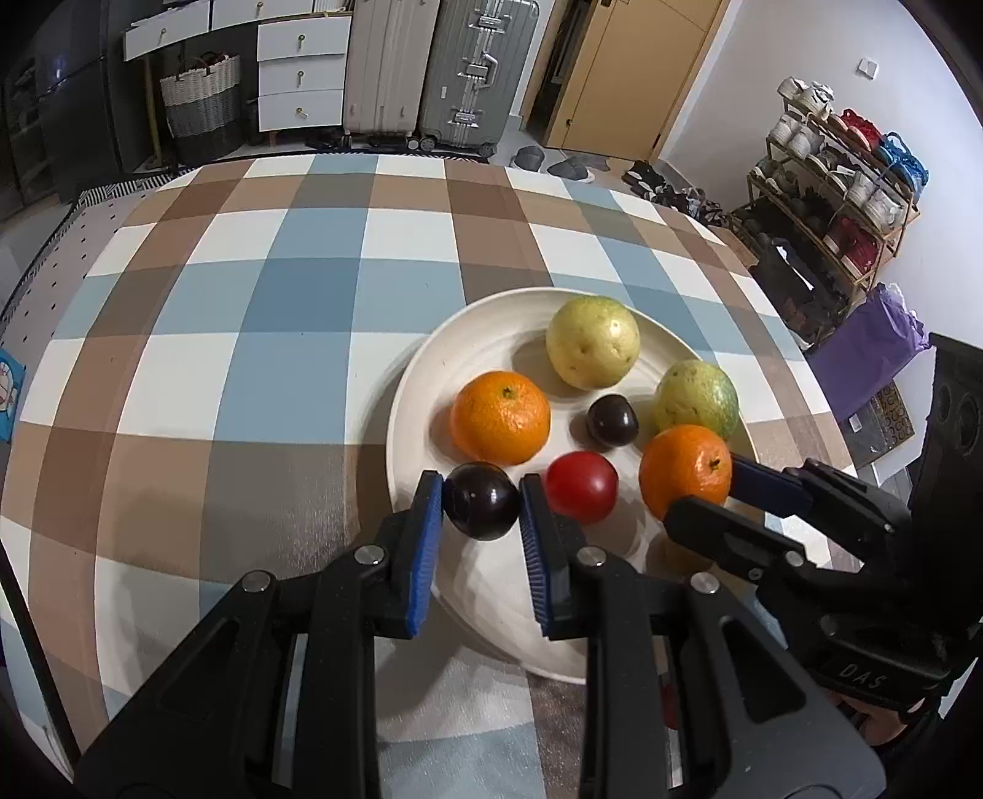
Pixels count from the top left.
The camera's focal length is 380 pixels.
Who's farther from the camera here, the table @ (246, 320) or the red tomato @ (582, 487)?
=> table
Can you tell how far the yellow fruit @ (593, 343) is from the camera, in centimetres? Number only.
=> 16.4
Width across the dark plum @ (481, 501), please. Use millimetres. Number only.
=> 27
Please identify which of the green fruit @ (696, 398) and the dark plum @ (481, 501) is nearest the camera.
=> dark plum
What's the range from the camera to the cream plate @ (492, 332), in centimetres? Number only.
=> 19.4
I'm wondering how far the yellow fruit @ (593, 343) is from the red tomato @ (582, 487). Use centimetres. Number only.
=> 6.5
